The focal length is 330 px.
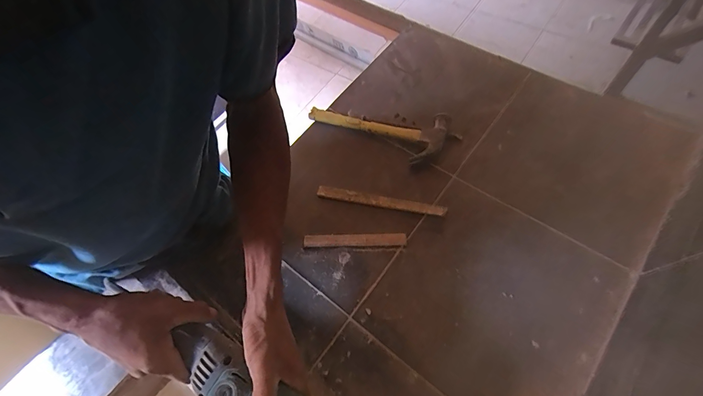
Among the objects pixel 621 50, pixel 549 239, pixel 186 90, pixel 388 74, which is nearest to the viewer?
pixel 186 90

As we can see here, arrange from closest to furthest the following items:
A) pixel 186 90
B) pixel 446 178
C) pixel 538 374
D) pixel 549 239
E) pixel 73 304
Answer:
pixel 186 90
pixel 73 304
pixel 538 374
pixel 549 239
pixel 446 178

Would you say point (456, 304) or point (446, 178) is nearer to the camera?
point (456, 304)

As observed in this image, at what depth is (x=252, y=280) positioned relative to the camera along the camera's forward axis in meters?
0.379

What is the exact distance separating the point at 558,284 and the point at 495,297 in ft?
0.302

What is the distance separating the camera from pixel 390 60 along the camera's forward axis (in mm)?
758

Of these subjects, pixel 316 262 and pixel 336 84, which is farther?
pixel 336 84

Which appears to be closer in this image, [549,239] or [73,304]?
[73,304]

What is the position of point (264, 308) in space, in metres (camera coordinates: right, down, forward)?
(-0.095, 0.121, 0.361)

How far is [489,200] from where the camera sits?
0.561m

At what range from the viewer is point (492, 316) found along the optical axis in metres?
0.478

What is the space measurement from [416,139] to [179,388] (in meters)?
1.268

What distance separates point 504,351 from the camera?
1.495 ft

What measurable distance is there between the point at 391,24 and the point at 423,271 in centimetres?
187.8

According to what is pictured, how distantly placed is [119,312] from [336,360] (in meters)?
0.283

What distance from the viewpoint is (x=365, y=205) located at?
0.584 metres

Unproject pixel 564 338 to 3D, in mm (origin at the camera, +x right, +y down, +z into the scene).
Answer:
(289, 191, 448)

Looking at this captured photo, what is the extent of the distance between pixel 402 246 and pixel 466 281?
0.111 metres

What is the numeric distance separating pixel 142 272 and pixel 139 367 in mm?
197

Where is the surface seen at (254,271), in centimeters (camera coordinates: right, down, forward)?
(-11.2, 8.5, 38.2)

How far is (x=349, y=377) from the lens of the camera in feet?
1.518

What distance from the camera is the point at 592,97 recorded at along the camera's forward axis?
762 millimetres

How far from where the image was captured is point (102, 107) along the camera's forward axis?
189mm
